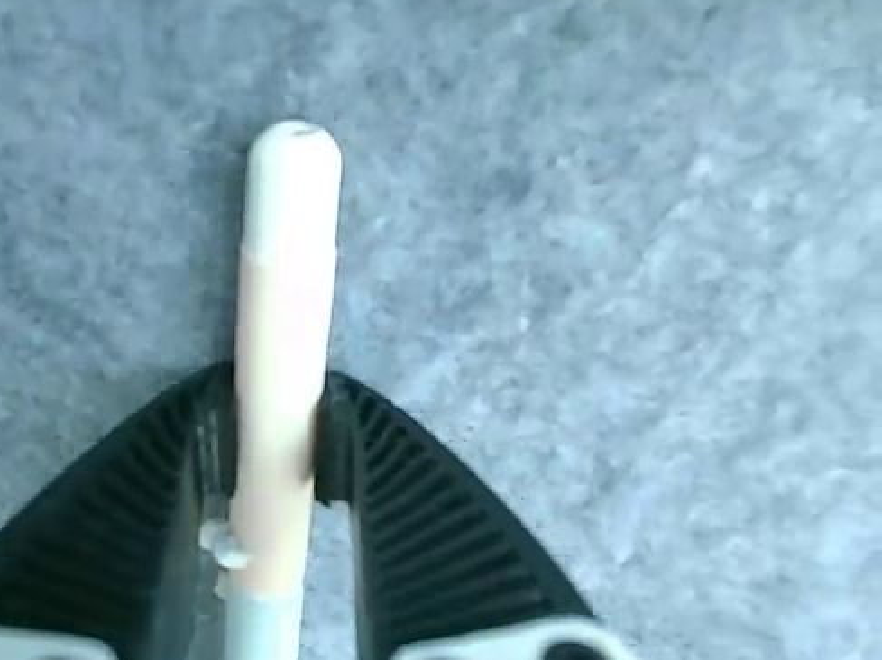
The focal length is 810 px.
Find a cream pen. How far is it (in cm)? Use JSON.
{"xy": [291, 222], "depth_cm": 10.3}
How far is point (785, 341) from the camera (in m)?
0.112
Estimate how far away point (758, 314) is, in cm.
11.1
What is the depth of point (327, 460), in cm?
11.3
